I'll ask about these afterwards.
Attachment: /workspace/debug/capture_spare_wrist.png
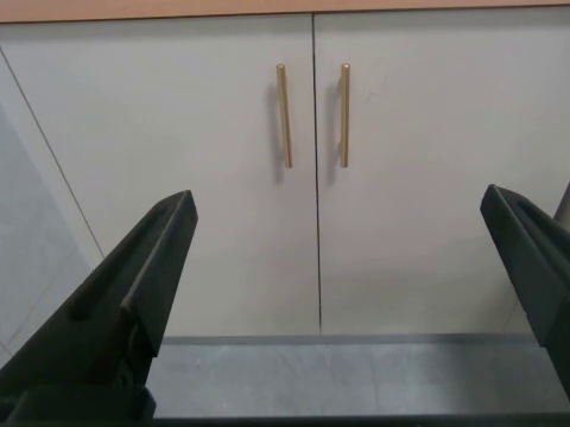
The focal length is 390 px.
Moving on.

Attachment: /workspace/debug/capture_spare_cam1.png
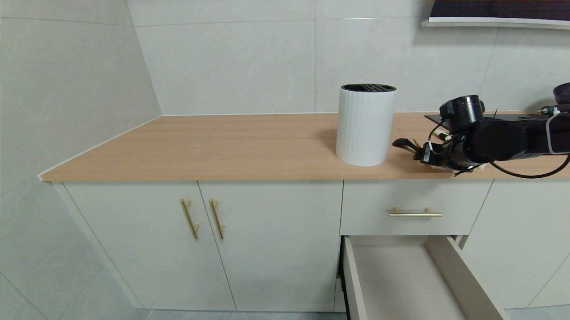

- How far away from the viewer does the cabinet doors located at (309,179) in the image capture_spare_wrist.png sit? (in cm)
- 60.1 centimetres or so.
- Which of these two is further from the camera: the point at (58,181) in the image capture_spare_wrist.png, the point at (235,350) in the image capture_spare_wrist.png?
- The point at (235,350) in the image capture_spare_wrist.png is further.
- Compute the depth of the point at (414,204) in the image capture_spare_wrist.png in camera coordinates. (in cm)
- Looks like 61.7 centimetres.
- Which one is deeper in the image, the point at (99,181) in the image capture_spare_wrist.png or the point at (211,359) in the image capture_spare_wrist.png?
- Looks like the point at (211,359) in the image capture_spare_wrist.png.
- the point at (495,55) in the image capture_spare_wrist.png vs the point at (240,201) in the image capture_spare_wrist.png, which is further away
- The point at (240,201) in the image capture_spare_wrist.png, I'd say.
